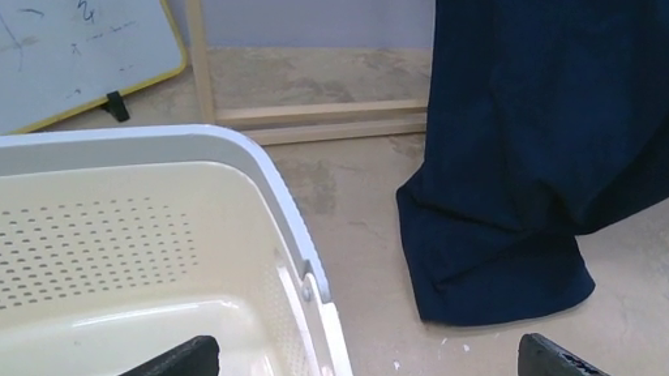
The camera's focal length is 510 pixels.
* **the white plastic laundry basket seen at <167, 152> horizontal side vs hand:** Left
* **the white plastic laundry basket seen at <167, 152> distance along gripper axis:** 18.1 cm
